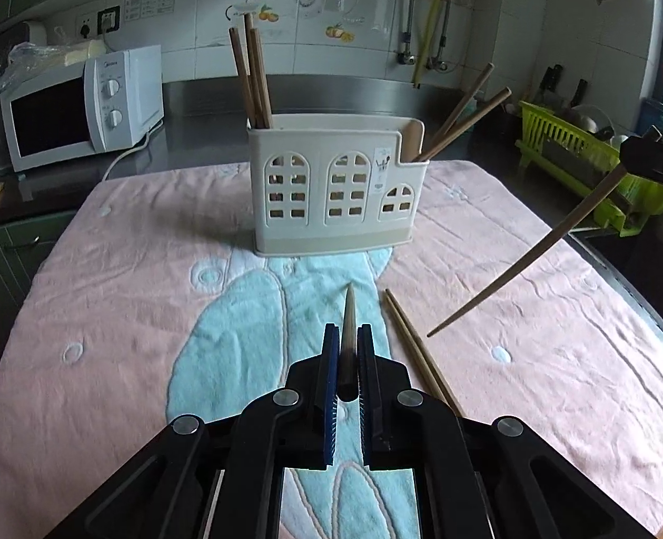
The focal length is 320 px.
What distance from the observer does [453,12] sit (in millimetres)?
851

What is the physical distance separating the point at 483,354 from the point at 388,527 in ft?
0.59

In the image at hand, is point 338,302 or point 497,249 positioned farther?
point 497,249

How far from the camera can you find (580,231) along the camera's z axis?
515 mm

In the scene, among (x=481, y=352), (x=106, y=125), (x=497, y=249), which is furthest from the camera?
(x=106, y=125)

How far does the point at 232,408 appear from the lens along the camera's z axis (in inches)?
8.75

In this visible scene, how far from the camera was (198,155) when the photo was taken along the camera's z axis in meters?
0.62

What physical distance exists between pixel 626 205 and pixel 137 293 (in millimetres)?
841

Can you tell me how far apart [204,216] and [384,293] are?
0.26m

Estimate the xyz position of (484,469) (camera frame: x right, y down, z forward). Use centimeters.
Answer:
(3.8, 5.2, 6.5)

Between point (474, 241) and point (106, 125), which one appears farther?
point (106, 125)

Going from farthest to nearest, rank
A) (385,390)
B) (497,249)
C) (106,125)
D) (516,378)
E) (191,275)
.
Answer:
(106,125) > (497,249) > (191,275) > (516,378) > (385,390)

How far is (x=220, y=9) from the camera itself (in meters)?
0.73

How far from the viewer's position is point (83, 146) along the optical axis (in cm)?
58.8

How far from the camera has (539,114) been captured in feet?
2.17

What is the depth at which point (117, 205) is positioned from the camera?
0.43 meters

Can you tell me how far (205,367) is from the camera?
24.6 centimetres

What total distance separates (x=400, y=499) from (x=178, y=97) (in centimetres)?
114.0

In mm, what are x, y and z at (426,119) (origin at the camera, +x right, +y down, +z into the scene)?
(351, -559, 1085)

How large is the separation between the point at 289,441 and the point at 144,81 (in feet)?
2.94

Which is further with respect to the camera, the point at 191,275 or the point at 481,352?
the point at 191,275

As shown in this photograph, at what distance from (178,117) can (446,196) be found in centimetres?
88.5

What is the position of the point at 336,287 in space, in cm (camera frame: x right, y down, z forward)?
(0.5, 1.9, 33.0)
